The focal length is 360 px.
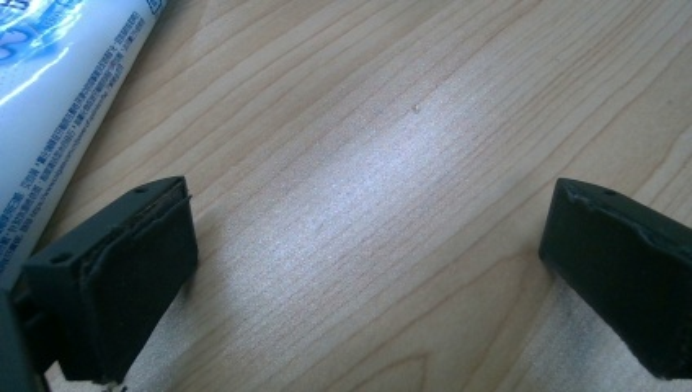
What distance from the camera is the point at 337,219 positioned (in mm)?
101

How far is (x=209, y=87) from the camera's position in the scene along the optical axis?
0.387ft

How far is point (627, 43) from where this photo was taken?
0.130m

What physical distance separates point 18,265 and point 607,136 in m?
0.171

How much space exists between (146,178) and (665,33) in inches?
7.45

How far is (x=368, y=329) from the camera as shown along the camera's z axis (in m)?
0.090

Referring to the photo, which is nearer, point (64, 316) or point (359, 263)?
point (64, 316)

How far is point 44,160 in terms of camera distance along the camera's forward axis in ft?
0.289

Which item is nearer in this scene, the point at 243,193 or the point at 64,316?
the point at 64,316

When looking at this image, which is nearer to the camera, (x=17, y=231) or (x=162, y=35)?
(x=17, y=231)

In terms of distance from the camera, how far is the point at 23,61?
0.091 m

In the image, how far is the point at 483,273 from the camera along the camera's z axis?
97mm

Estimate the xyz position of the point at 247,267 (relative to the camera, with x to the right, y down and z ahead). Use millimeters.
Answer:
(-27, 19, 96)

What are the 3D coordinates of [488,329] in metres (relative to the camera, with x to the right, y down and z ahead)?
(0.037, 0.034, 0.091)

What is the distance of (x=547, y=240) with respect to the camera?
9.1 cm

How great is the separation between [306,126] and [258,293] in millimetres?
53

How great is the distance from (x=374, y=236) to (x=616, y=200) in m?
0.056
